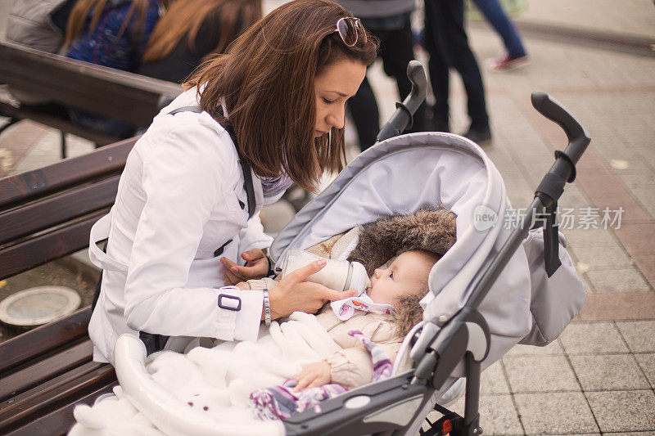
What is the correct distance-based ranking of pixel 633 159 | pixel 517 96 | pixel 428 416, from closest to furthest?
1. pixel 428 416
2. pixel 633 159
3. pixel 517 96

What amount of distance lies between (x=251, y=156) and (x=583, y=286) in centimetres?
109

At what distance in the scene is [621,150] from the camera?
15.9 feet

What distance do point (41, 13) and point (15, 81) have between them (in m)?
0.51

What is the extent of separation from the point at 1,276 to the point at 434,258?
4.94 feet

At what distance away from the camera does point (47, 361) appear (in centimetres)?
200

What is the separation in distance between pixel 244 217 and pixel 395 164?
614 millimetres

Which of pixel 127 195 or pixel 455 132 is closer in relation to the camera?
pixel 127 195

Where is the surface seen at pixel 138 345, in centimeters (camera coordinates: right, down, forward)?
(-52, 35, 164)

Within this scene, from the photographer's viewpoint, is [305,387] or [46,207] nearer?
[305,387]

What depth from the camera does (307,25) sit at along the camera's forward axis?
1.74 metres

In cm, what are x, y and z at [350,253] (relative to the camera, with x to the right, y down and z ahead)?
(9, 13, 221)

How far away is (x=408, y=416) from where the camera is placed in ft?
4.92

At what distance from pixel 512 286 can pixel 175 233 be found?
94cm

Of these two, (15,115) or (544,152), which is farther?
(544,152)

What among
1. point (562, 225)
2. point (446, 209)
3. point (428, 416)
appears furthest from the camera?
point (562, 225)

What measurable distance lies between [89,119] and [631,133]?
4.32 meters

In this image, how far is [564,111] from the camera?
5.26 feet

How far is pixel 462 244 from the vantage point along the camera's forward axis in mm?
1609

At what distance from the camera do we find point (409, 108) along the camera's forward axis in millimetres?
2189

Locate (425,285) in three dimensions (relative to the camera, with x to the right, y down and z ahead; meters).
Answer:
(0.32, 0.22, 1.97)

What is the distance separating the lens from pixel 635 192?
13.9 feet

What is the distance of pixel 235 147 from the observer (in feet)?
5.94
